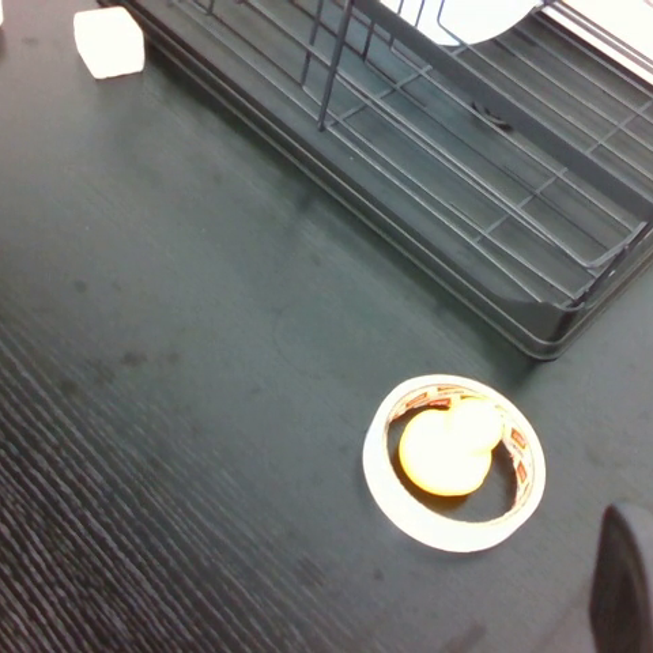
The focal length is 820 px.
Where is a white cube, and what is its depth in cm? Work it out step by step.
Location: (109, 41)
Edge pixels: (77, 48), (144, 35)
Size in the image = √((144 - 77)² + (48 - 35)²) = 68 px
True size ≈ 4.4 cm
Depth = focal length · true size / size in the image = 820 · 4.4 / 68 = 53.1 cm
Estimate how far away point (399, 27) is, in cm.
44.1
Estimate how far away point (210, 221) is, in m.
0.49
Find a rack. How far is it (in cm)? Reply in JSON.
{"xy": [483, 178], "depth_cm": 55.6}
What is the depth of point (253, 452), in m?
0.41
